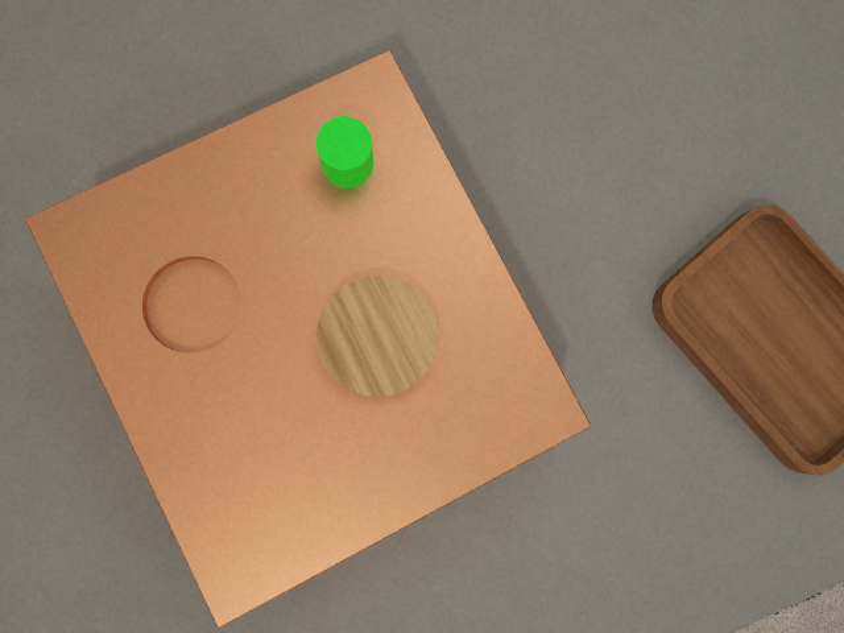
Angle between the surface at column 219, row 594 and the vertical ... 90°
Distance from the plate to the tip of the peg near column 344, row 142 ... 0.021 metres
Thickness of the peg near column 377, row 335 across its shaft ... 0.043 metres
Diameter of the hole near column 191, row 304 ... 0.035 metres
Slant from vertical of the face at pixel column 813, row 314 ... 90°
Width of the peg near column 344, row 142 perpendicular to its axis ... 0.019 metres
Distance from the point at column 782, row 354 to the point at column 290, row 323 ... 0.226 metres
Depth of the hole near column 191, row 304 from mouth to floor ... 0.005 metres
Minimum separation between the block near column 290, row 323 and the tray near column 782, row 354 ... 0.066 metres
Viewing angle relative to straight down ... 8°
